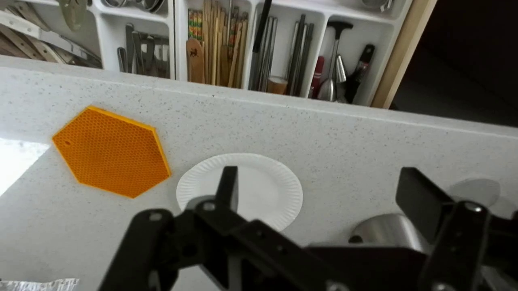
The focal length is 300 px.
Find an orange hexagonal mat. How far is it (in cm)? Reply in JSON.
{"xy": [115, 153], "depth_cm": 49.0}
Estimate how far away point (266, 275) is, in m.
0.08
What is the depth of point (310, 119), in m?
0.45
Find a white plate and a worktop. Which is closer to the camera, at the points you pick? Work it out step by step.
White plate: at (269, 190), depth ≈ 54.4 cm
Worktop: at (343, 142), depth ≈ 47.9 cm
Depths: 47.9 < 54.4
Answer: worktop
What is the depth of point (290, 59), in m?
0.55
